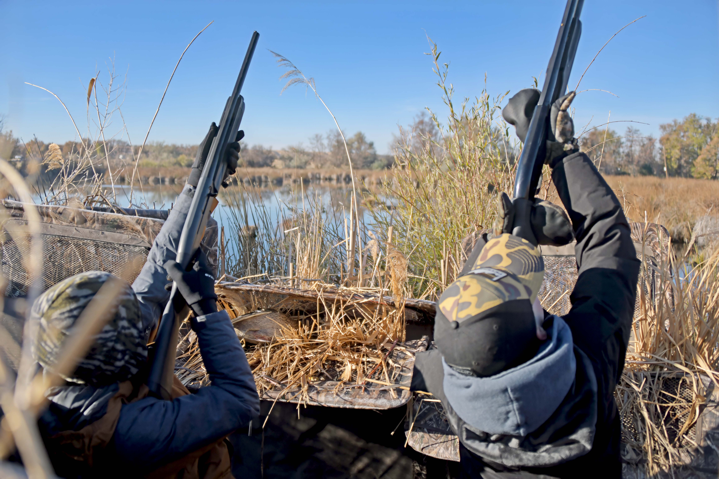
Tell me if the camouflage hat near (492,309) would slide into a 0.12 meters opening without touching the sides. Answer yes or no.
=> no
What's the range from the camera to the camouflage hat near (492,309)? (in m)
=> 0.818 meters
